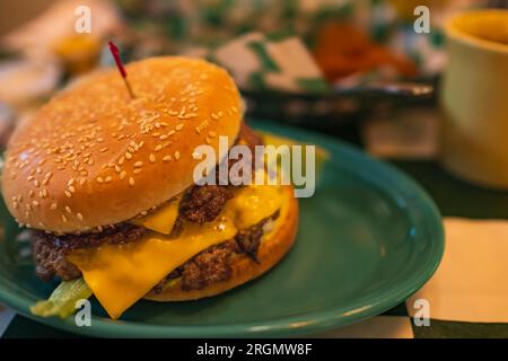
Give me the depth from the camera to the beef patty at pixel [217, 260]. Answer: It's roughly 37 cm from the lens.
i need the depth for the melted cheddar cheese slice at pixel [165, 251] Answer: 36 cm or so.
